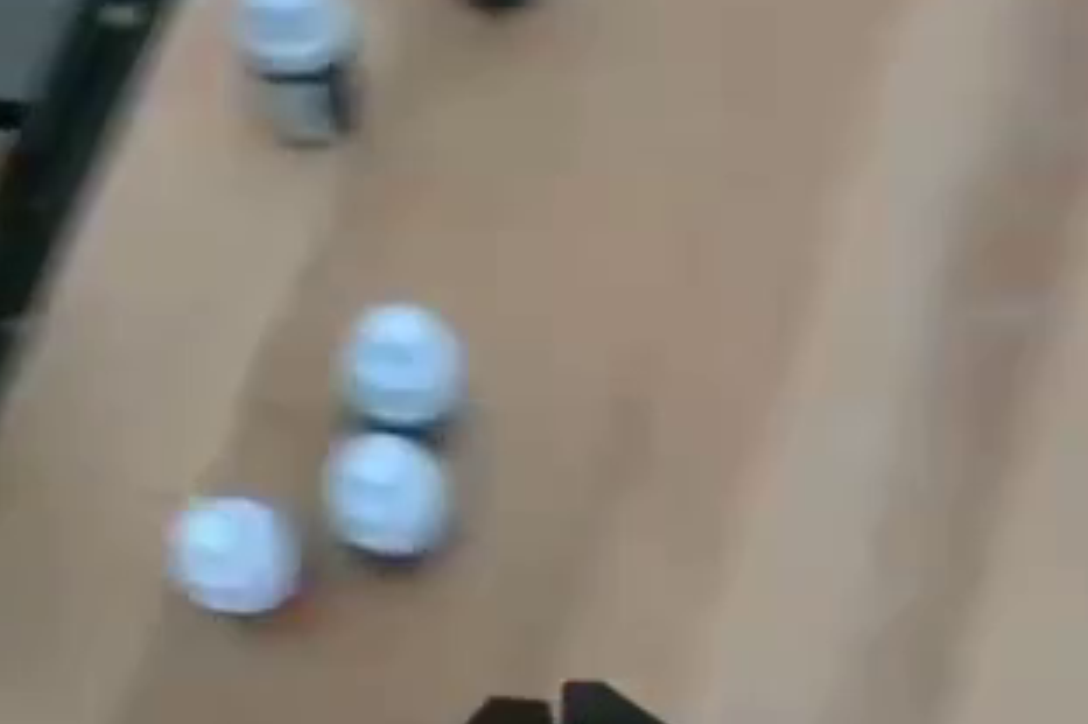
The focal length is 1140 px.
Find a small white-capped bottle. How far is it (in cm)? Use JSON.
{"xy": [295, 15], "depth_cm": 18.7}
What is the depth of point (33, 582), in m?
0.207
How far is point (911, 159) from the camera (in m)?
0.219
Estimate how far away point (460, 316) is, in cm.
21.5
